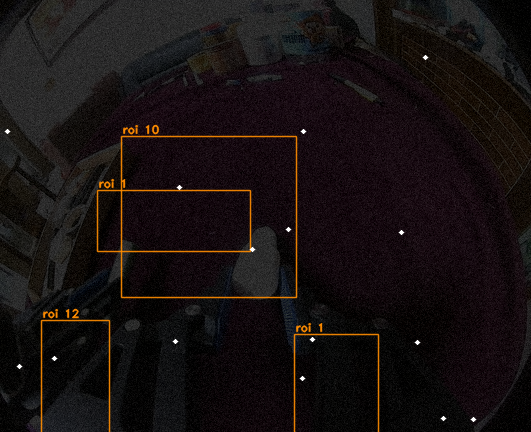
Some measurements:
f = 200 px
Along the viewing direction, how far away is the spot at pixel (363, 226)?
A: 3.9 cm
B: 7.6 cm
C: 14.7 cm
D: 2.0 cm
C
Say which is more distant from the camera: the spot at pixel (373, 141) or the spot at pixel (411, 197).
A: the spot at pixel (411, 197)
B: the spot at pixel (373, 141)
B
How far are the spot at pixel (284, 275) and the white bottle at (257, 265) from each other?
1.5 cm
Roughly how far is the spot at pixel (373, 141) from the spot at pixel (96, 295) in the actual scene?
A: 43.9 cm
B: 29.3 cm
B
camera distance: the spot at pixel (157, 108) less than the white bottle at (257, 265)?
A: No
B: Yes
A
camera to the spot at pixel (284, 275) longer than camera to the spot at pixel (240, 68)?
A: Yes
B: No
B
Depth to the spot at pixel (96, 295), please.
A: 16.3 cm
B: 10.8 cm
B
